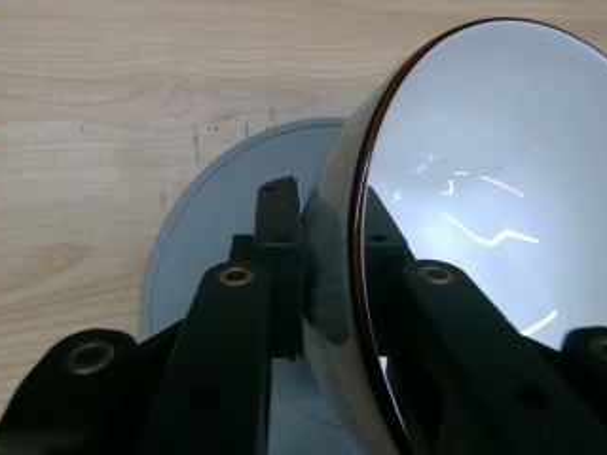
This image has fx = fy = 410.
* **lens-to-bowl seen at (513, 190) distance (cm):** 16.7
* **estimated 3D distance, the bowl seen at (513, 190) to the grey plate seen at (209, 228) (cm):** 12.1
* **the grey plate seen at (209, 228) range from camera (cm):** 15.6
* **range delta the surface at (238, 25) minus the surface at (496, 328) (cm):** 11.5
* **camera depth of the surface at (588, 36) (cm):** 22.4
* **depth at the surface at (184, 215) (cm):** 15.4
